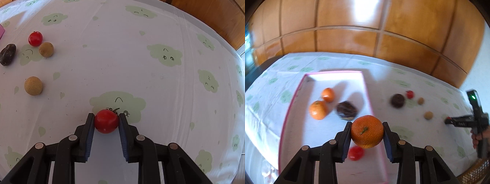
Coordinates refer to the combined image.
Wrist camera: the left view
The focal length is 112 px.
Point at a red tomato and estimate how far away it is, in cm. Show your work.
Position in the image: (106, 121)
Edges: (107, 107), (107, 133)
Size in the image = 133 - 107 = 26 px
Physical size ≈ 2.7 cm
Distance from the camera = focal length * physical size / size in the image = 112 * 2.7 / 26 = 11.6 cm
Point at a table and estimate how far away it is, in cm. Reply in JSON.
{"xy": [127, 50], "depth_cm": 16.0}
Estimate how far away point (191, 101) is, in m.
0.134
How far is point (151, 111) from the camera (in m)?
0.131
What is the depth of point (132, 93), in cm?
13.9
